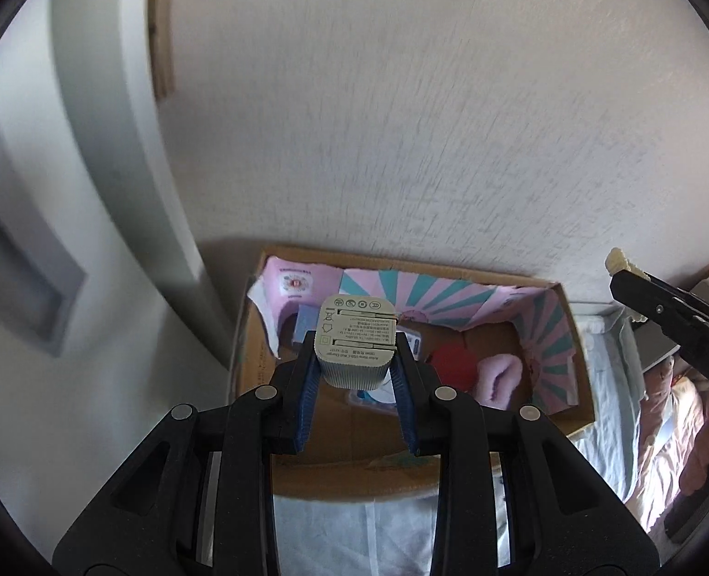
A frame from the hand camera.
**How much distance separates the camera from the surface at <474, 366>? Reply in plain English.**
The surface at <474, 366> lies at roughly 26.6cm from the camera.

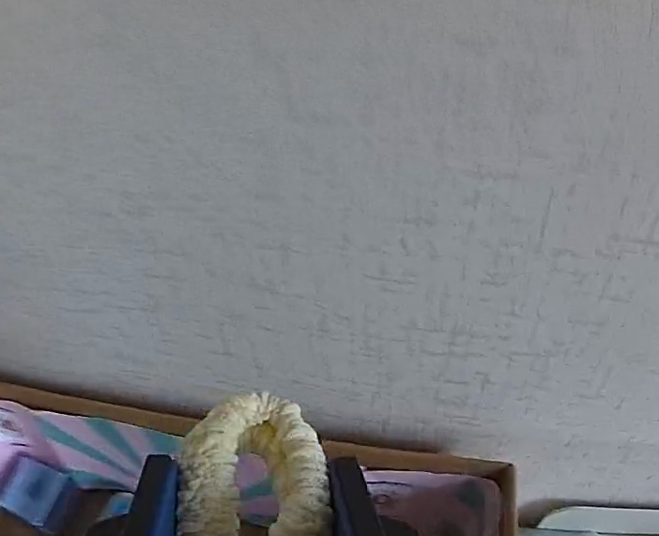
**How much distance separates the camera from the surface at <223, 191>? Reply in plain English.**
The surface at <223, 191> lies at roughly 17.8cm from the camera.

